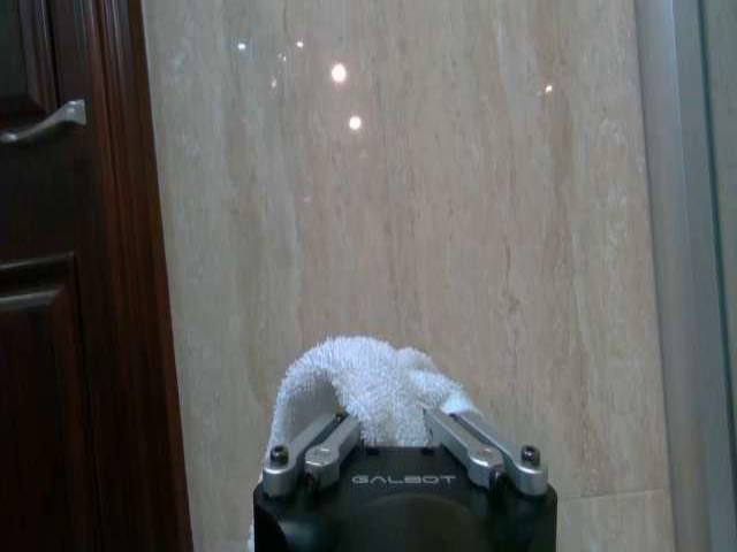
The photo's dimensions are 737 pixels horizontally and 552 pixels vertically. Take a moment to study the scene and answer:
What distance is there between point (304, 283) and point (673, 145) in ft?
1.182

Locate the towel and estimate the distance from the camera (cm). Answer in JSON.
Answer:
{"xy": [366, 385], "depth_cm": 16.1}

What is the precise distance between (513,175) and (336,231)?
0.601ft

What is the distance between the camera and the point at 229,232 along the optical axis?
0.395 meters

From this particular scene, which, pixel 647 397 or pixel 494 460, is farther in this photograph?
pixel 647 397

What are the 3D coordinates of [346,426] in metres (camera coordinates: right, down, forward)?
(-0.011, 0.043, 0.149)

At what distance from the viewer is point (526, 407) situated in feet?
1.245

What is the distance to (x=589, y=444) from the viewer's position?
37.6 cm

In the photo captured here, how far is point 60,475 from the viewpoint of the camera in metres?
0.514

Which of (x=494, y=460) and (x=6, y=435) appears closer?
(x=494, y=460)

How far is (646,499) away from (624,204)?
0.734 feet

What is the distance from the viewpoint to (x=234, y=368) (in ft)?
1.304

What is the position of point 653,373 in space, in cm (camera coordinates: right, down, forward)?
(27.8, 6.9, 37.1)

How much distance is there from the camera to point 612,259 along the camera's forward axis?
0.371m

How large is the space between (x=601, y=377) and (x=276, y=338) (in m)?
0.332

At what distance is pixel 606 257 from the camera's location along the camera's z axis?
372mm

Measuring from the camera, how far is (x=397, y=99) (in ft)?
1.252
